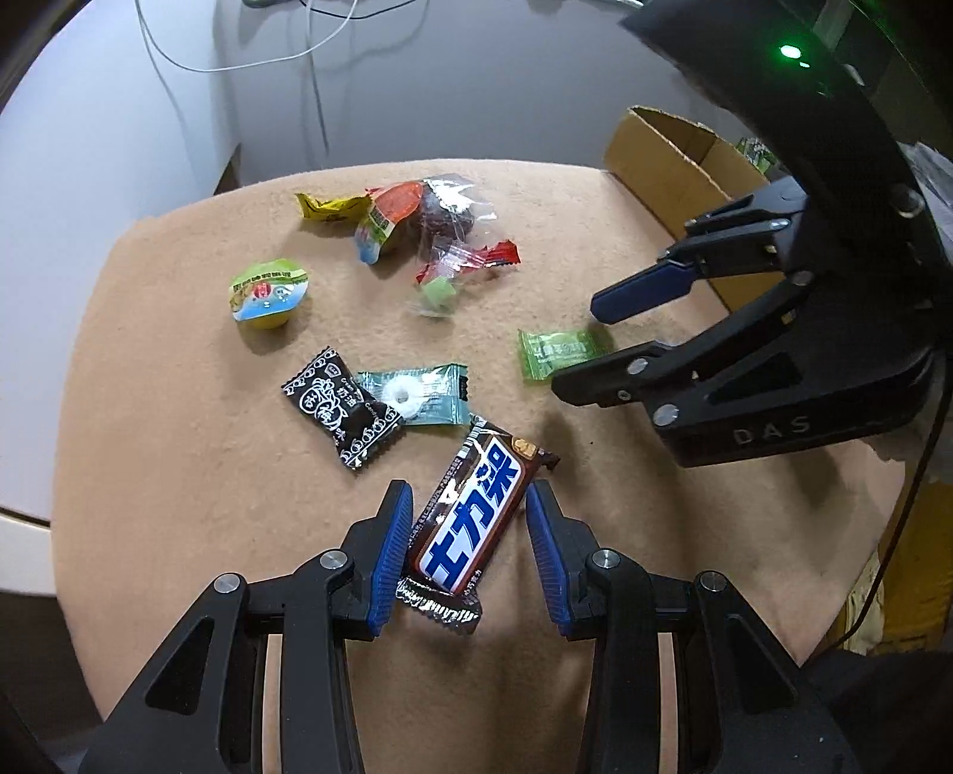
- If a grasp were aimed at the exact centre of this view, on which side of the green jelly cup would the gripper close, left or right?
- Right
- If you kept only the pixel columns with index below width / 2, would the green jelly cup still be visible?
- Yes
